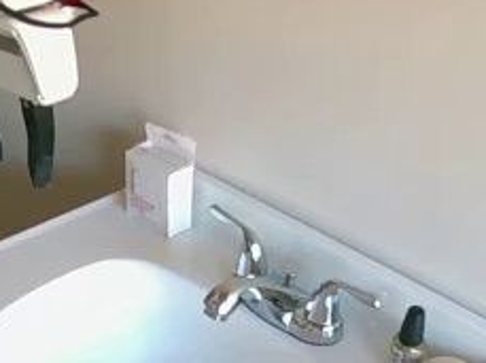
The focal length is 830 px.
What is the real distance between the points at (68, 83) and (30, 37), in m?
0.054
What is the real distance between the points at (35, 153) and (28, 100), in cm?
5.5
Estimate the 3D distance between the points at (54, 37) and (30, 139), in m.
0.109
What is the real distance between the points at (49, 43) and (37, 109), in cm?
7.6
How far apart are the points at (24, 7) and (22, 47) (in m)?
0.034
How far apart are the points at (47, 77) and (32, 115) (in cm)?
6.0
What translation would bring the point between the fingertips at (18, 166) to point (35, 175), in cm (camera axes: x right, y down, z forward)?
2.4, 1.3, -4.2
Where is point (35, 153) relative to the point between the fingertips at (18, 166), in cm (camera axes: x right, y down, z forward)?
2.7, -0.5, -5.7
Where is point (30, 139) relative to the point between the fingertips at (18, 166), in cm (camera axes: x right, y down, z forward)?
2.4, -1.8, -6.5
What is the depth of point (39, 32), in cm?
68.0
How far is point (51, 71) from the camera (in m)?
0.696
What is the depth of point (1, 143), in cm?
85.2
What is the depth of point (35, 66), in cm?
68.7
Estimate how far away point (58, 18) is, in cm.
69.0
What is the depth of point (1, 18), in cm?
68.2
